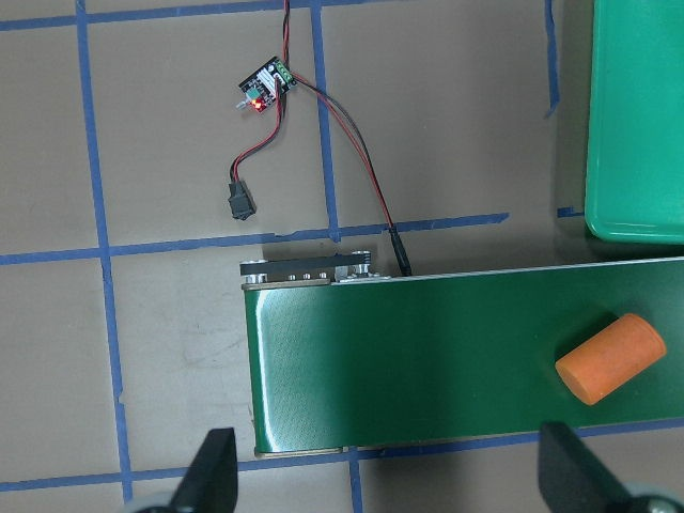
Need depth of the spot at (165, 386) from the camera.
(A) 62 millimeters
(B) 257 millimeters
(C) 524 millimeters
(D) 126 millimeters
(C)
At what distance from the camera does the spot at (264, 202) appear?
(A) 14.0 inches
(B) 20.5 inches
(B)
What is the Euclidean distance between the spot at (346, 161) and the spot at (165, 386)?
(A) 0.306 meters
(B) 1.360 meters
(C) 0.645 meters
(A)
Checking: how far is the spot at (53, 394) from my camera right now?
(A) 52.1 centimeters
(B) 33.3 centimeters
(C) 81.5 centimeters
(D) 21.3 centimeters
(A)
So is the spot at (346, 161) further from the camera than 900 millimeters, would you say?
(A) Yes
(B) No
(B)
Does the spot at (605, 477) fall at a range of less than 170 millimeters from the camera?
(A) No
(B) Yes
(B)
